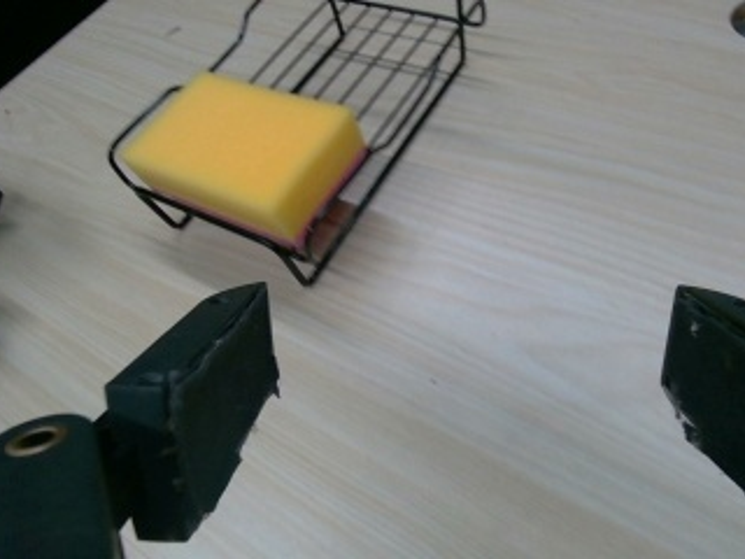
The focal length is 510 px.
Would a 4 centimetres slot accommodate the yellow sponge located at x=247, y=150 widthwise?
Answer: No.
